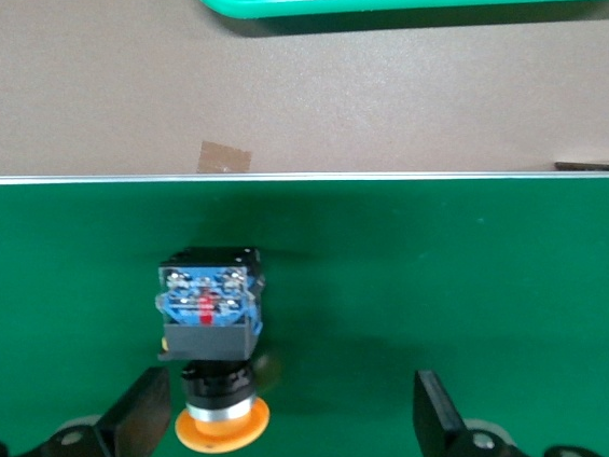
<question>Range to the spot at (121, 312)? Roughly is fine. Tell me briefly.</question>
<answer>About 188 mm from the camera.</answer>
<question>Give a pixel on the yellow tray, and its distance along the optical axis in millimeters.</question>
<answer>There isn't a yellow tray in this view.</answer>
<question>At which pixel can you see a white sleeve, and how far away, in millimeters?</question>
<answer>I don't see any white sleeve in this image.</answer>
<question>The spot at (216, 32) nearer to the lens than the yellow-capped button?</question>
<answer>Nope.</answer>
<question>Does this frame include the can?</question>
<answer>Nope.</answer>
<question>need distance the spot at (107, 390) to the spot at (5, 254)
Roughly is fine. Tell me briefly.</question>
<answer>roughly 75 mm</answer>
